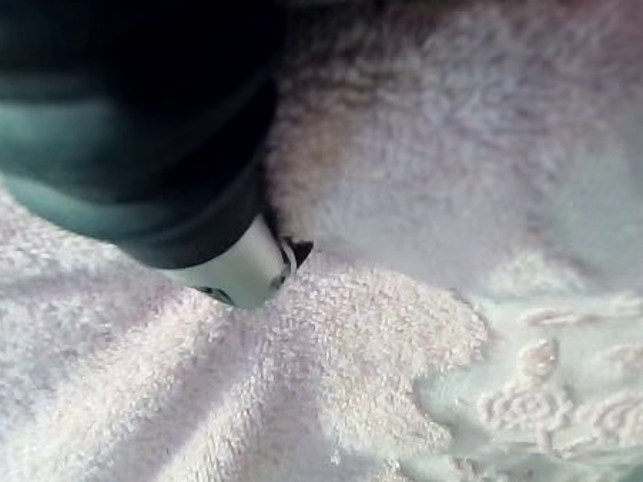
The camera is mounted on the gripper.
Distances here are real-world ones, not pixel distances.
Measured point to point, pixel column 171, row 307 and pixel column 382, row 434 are 10 cm apart.
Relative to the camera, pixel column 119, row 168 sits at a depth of 6 cm.
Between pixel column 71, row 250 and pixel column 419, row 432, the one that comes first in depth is pixel column 71, row 250.
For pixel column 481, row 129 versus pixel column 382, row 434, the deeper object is pixel column 382, row 434.
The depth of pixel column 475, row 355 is 15 cm.
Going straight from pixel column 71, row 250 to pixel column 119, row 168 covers 6 cm.
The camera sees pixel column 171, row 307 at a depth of 13 cm.
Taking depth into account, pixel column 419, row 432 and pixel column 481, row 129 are 12 cm apart.
